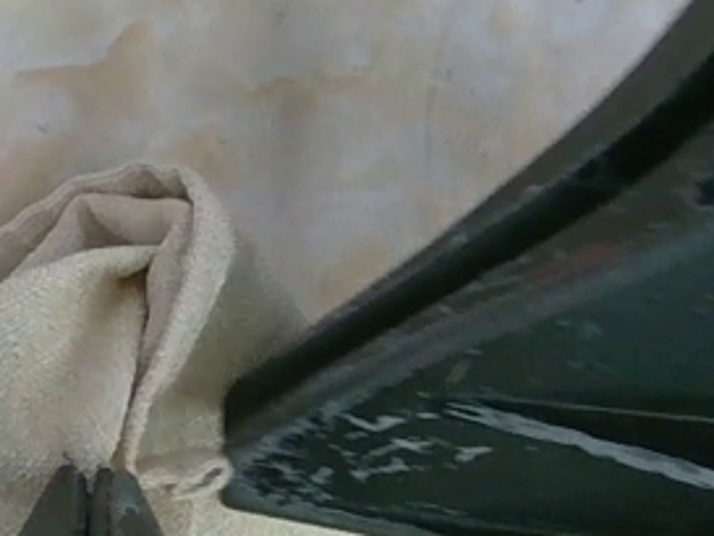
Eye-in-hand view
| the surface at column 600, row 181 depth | 162 millimeters |
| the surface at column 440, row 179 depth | 255 millimeters |
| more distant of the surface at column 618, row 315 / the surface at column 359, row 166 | The surface at column 359, row 166 |
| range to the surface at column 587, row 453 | 156 millimeters |
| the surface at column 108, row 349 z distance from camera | 155 millimeters |
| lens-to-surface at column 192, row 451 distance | 158 millimeters |
